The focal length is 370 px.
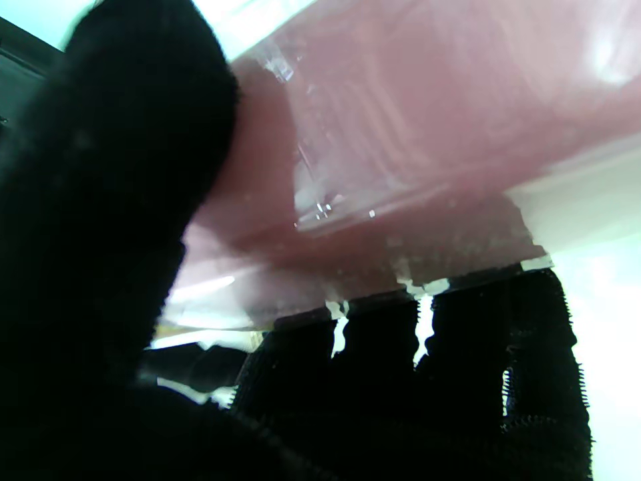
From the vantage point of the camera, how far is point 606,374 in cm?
44.5

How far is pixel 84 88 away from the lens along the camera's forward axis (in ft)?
0.189

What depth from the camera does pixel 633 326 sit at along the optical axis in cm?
44.2

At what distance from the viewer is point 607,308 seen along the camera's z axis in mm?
466

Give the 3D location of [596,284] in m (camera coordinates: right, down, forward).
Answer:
(0.388, 0.062, 0.485)

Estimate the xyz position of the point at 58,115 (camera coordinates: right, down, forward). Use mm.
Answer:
(-38, -18, 56)

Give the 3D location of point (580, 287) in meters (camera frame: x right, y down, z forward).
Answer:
(0.373, 0.068, 0.497)

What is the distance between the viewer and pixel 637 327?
438 mm

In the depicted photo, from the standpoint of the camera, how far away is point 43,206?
5.3 centimetres

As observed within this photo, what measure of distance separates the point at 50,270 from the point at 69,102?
0.025 m

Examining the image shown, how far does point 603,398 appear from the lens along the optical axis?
0.439 meters

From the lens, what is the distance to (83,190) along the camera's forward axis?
5.6cm

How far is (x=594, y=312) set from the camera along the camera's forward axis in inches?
18.74
